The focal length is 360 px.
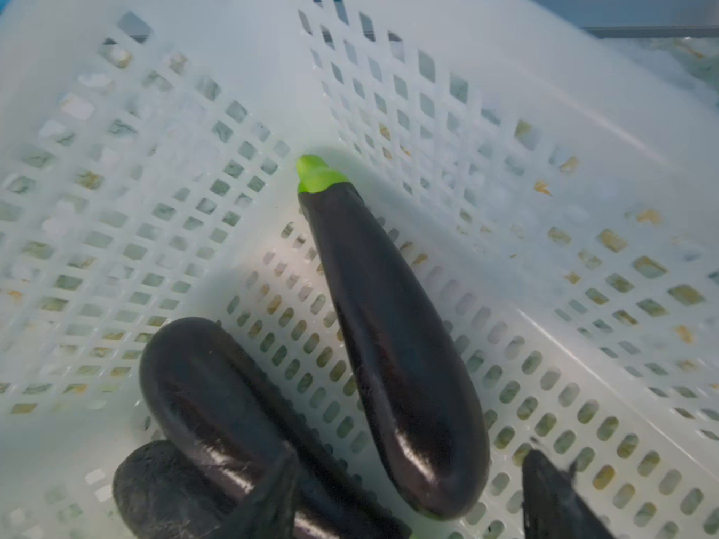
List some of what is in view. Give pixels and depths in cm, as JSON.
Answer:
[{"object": "white basket", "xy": [34, 187], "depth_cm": 13.9}]

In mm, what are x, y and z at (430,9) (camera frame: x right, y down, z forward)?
(18, -60, 87)

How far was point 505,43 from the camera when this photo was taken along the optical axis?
7.9 centimetres

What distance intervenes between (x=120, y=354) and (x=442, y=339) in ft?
0.541

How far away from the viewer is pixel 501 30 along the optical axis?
78 mm

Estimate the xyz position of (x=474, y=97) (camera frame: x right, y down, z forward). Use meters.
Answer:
(0.032, -0.044, 0.094)

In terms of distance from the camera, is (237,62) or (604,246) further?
(237,62)

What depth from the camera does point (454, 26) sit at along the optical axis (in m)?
0.085

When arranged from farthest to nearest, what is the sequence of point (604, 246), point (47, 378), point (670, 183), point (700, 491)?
point (47, 378) → point (700, 491) → point (604, 246) → point (670, 183)

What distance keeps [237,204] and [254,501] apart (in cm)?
14.3

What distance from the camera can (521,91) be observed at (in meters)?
0.081

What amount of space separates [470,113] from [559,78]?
2.7 cm

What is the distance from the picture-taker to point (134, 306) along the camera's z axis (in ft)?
0.616

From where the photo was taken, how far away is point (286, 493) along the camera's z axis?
85mm

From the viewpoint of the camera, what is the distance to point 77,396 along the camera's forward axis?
194 mm

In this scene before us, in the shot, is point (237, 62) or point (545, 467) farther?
point (237, 62)

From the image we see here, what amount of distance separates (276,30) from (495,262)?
0.121 meters

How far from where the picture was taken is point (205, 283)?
0.663 feet
